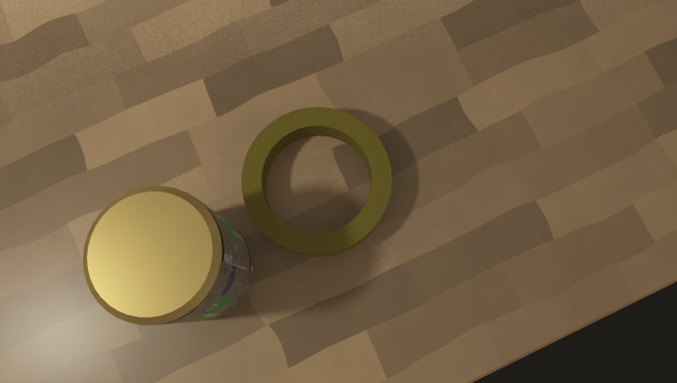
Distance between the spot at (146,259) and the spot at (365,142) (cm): 17.0
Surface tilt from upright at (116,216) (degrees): 90
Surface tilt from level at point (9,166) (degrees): 0
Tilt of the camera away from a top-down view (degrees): 12
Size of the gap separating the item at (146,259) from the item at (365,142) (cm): 1.2
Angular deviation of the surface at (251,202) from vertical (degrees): 90
